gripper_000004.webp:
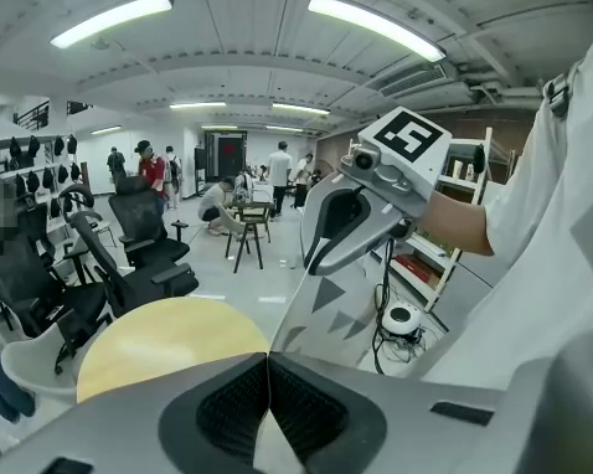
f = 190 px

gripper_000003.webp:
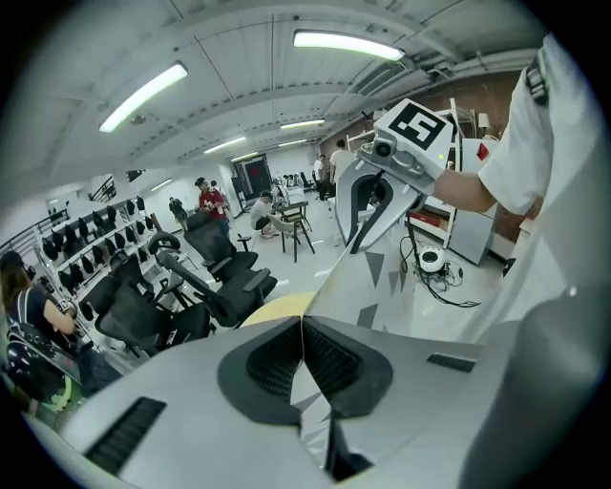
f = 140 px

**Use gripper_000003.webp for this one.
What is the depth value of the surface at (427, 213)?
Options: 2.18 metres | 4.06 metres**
2.18 metres

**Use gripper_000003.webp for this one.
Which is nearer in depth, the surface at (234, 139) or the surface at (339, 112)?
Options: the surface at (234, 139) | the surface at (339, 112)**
the surface at (234, 139)

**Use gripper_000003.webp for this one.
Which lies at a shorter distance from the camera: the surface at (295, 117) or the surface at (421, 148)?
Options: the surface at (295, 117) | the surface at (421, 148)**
the surface at (421, 148)

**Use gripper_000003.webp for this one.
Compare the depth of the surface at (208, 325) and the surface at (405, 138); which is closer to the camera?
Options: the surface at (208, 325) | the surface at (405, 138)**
the surface at (405, 138)

